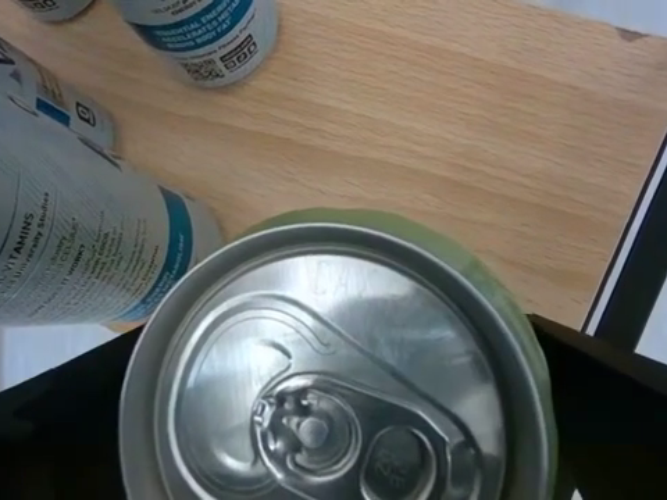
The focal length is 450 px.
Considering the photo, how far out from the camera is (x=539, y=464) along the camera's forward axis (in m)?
0.067

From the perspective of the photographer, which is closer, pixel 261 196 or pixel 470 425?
pixel 470 425

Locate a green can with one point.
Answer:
(334, 375)

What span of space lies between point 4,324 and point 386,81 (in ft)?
0.541

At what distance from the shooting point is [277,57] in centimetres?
20.5

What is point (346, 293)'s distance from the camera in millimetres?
71

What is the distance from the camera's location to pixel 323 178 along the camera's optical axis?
0.194 m

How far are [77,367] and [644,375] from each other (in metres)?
0.094

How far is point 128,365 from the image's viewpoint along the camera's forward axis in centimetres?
7.6

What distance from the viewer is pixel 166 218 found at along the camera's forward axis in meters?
0.142

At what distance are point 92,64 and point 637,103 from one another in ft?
0.803

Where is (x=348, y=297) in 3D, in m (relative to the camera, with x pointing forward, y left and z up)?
(0.071, -0.002, -0.008)

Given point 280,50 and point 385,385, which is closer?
point 385,385

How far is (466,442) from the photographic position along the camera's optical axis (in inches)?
2.66

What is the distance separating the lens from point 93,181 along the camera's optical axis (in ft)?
0.356

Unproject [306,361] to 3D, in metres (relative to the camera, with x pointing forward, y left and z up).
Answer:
(0.069, 0.004, -0.017)

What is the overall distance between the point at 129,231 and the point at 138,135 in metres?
0.109

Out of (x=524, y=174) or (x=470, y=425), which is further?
(x=524, y=174)
